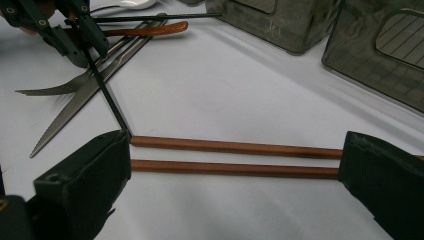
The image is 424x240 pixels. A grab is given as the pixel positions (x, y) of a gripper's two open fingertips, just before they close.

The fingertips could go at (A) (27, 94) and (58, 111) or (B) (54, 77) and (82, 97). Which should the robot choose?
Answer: A

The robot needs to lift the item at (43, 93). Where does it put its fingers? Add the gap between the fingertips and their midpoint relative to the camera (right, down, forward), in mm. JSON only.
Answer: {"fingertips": [[24, 98], [70, 102]], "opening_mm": 55, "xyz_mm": [-158, -19, 206]}

